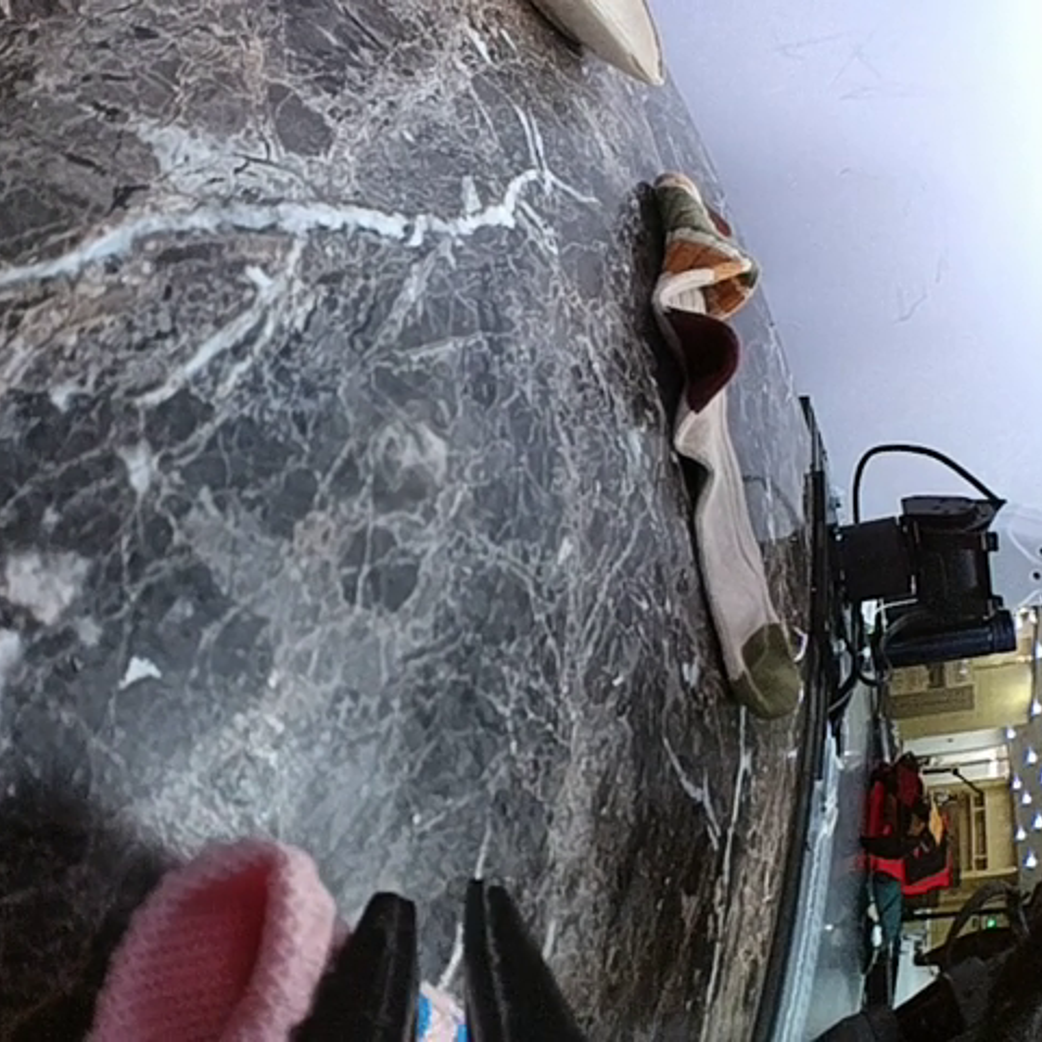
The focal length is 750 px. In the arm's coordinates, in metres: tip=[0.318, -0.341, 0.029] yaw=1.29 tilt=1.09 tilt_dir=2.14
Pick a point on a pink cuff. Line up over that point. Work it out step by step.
Pink cuff: pixel (213, 945)
Spot straight below the gripper: (341, 897)
Offset right in the image ≈ -0.032 m
Offset up in the image ≈ -0.001 m
Image right, in the arm's axes = (cos(yaw), sin(yaw)) = (cos(1.29), sin(1.29)) = (0.277, 0.961)
Image up, in the arm's axes = (-sin(yaw), cos(yaw)) = (-0.961, 0.277)
Move = offset right · image right + offset up · image up = -0.032 · (0.277, 0.961) + (-0.001) · (-0.961, 0.277) = (-0.008, -0.031) m
Goal = tip + move = (0.318, -0.341) + (-0.008, -0.031) = (0.310, -0.372) m
Distance to move = √((-0.008)² + (-0.031)²) = 0.032 m
Lined up already (within 0.02 m)? 0.032 ≥ 0.02, so no
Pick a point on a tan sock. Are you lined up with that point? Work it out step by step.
Tan sock: pixel (713, 465)
Spot straight below the gripper: (341, 897)
Offset right in the image ≈ 0.175 m
Offset up in the image ≈ 0.120 m
Image right, in the arm's axes = (cos(yaw), sin(yaw)) = (cos(1.29), sin(1.29)) = (0.277, 0.961)
Image up, in the arm's axes = (-sin(yaw), cos(yaw)) = (-0.961, 0.277)
Move = offset right · image right + offset up · image up = 0.175 · (0.277, 0.961) + 0.120 · (-0.961, 0.277) = (-0.067, 0.201) m
Goal = tip + move = (0.318, -0.341) + (-0.067, 0.201) = (0.251, -0.140) m
Distance to move = √((-0.067)² + 0.201²) = 0.212 m
Lined up (within 0.02 m)? 0.212 ≥ 0.02, so no
